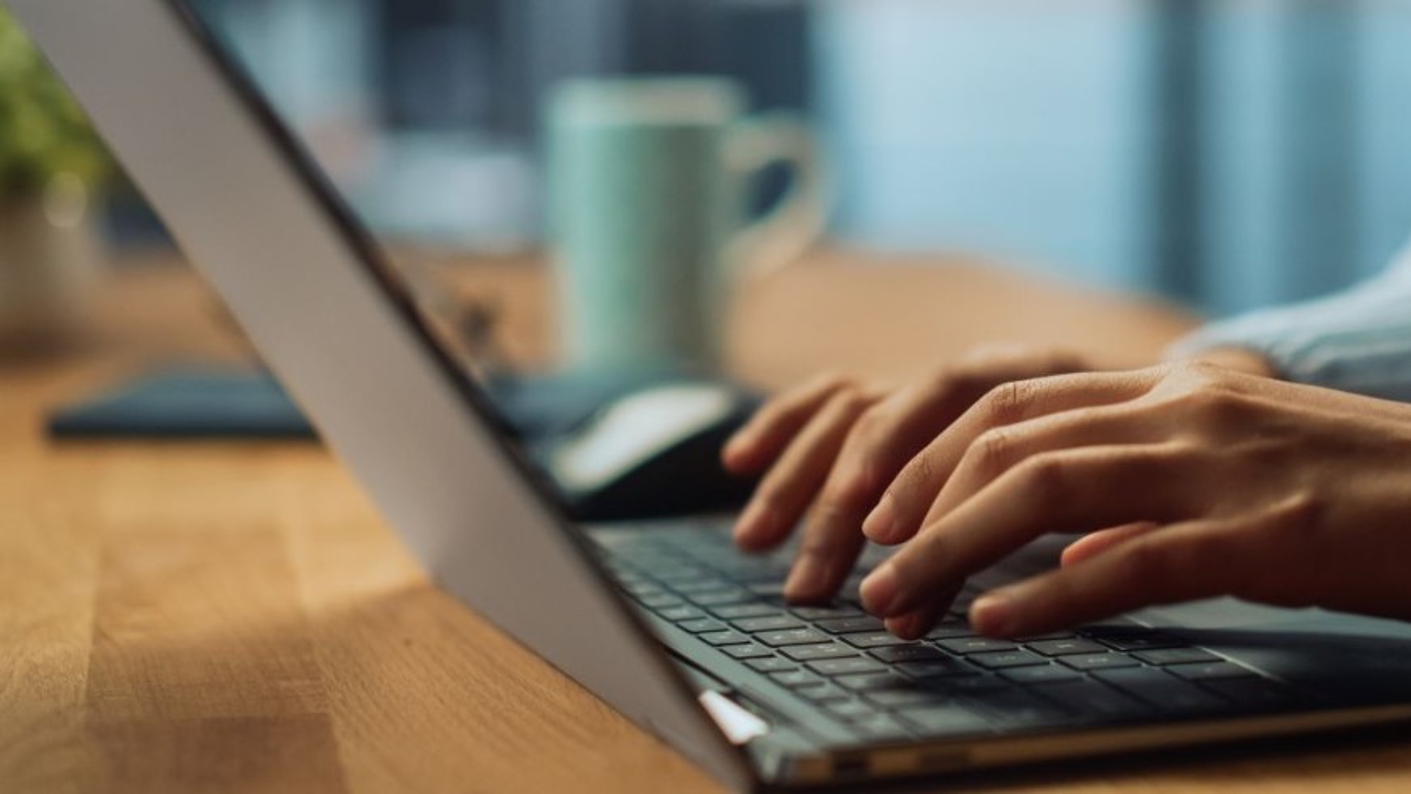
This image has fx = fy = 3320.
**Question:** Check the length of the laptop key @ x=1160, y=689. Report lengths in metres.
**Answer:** I'd say 0.025 m.

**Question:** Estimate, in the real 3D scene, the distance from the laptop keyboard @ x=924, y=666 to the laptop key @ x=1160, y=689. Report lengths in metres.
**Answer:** approx 0.050 m

